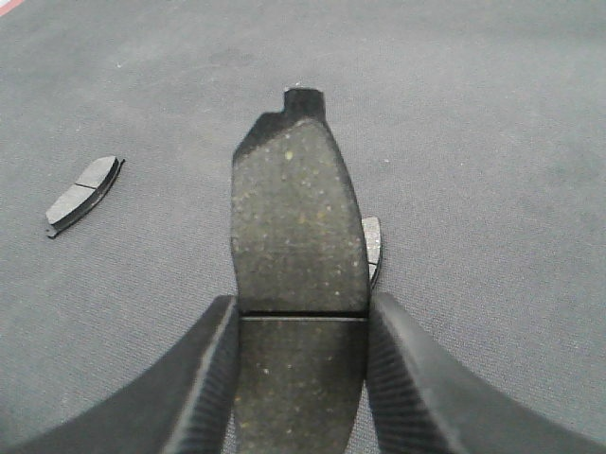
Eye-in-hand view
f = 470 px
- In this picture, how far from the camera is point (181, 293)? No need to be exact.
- 41 centimeters
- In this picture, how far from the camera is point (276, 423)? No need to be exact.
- 12 centimeters
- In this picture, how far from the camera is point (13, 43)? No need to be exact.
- 79 centimeters
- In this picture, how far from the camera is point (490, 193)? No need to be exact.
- 43 centimeters
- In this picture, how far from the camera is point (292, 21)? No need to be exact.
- 70 centimeters
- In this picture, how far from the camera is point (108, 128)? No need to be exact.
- 58 centimeters
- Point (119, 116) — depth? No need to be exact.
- 60 centimeters
